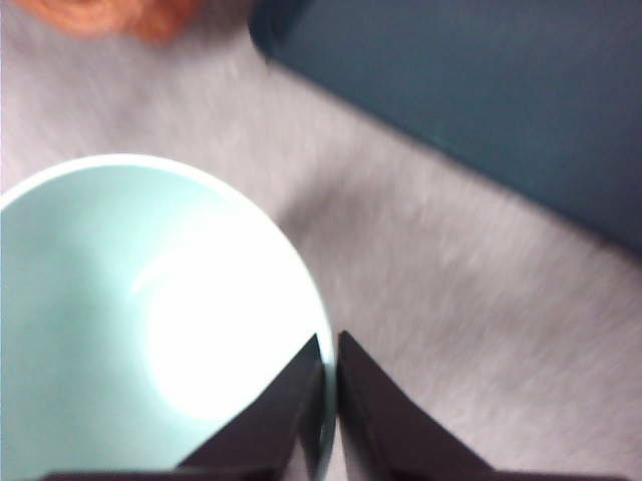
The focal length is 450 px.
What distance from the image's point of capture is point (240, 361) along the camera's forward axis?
6.29 inches

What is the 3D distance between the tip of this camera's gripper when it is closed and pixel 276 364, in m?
0.037

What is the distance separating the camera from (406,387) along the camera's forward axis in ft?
0.668

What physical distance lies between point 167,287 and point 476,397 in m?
0.137

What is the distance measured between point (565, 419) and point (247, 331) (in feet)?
0.448

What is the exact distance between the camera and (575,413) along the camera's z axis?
18.8 cm

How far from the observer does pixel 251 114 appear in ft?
0.818

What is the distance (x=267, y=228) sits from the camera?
110 mm

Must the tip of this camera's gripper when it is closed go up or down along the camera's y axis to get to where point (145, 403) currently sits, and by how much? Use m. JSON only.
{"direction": "down", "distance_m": 0.029}

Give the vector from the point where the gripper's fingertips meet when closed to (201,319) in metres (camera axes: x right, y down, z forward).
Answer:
(-0.047, 0.000, 0.041)

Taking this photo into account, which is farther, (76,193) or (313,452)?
(76,193)

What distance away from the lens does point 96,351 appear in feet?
0.532

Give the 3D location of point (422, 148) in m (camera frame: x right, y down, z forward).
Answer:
(0.046, -0.045, 0.224)

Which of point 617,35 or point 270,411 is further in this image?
point 617,35

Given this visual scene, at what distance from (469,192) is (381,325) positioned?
0.075 meters

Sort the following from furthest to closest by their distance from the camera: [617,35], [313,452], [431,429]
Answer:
1. [617,35]
2. [313,452]
3. [431,429]

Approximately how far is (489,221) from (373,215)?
0.054m

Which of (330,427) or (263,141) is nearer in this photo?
(330,427)

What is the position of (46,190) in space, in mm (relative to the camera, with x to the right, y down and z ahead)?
(-78, -13, 125)

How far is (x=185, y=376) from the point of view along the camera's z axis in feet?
0.538

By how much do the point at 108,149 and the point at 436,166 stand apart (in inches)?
7.35

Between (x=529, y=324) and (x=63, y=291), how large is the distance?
7.21 inches

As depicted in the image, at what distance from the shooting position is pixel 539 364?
0.194 meters

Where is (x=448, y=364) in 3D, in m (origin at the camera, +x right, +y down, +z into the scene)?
(0.053, 0.056, 0.202)

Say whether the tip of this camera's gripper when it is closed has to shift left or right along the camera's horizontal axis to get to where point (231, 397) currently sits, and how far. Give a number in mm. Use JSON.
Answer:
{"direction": "left", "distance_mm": 35}

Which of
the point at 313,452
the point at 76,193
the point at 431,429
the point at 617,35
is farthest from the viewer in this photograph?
the point at 617,35

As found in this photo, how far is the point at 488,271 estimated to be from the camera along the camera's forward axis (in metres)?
0.206
